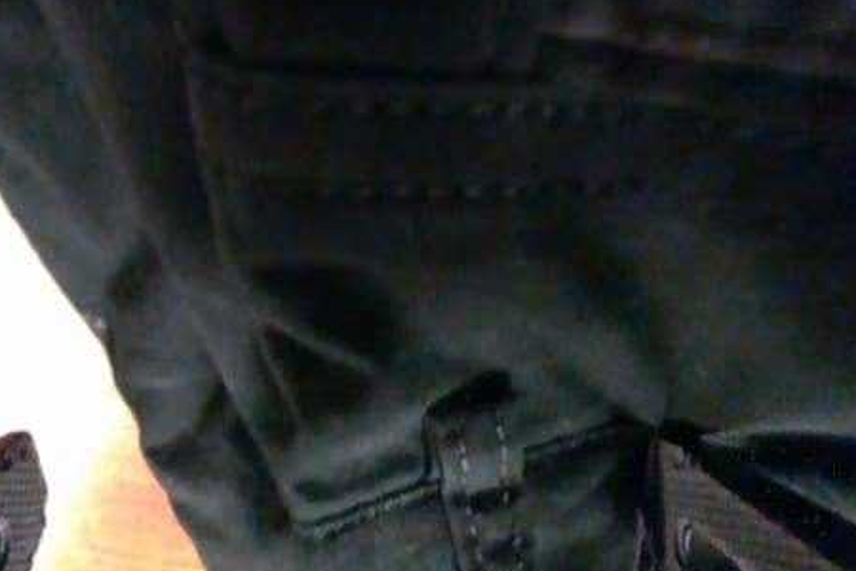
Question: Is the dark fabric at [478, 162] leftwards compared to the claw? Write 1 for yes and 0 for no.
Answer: 0

